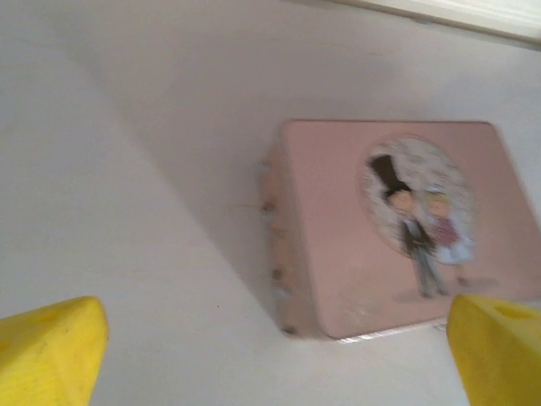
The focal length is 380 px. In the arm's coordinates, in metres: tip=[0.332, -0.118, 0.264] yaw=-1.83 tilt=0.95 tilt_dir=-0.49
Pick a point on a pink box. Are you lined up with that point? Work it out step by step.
Pink box: at (400, 217)
Spot straight below the gripper: (181, 349)
Gap right in the image ≈ 0.160 m
Gap up in the image ≈ 0.097 m
Image right, in the arm's axes = (cos(yaw), sin(yaw)) = (cos(-1.83), sin(-1.83)) = (-0.256, -0.967)
Image up, in the arm's axes = (-sin(yaw), cos(yaw)) = (0.967, -0.256)
Move = gap right × image right + gap up × image up = 0.160 × (-0.256, -0.967) + 0.097 × (0.967, -0.256) = (0.053, -0.180) m
Goal = tip + move = (0.332, -0.118) + (0.053, -0.180) = (0.385, -0.298) m
Length of the move = √(0.053² + (-0.180)²) = 0.188 m
Lined up (within 0.02 m)? 0.188 ≥ 0.02, so no
